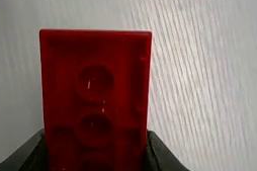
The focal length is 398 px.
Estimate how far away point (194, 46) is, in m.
0.25
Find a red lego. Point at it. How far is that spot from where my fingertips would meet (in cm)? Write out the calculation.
Where the fingertips would meet: pixel (97, 140), depth ≈ 14.9 cm
Red lego: pixel (95, 112), depth ≈ 12.7 cm
Forward = object depth - fingertip depth = 12.7 - 14.9 = -2.2 cm
Right of the fingertips ≈ 0.0 cm
Down from the fingertips ≈ -1.1 cm
Straight-line distance = √(forward² + right² + down²) = √((-2.2)² + 0.0² + (-1.1)²) = 2.5 cm
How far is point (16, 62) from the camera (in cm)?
25.2
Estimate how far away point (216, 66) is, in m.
0.25
